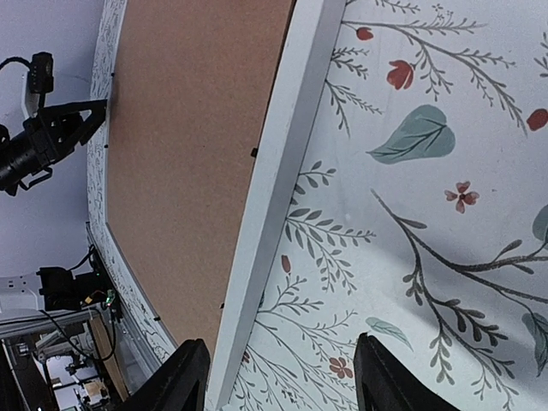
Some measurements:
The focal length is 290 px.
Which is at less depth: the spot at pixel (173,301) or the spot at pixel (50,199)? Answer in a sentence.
The spot at pixel (173,301) is nearer the lens.

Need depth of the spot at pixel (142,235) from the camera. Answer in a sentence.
The camera is 29.5 cm from the spot at pixel (142,235).

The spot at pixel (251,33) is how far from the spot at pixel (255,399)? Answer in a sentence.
I'd say 24.9 cm.

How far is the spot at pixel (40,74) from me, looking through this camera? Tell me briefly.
Roughly 25.6 cm.

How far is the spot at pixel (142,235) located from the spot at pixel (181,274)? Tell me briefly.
Best guess: 9.3 cm.

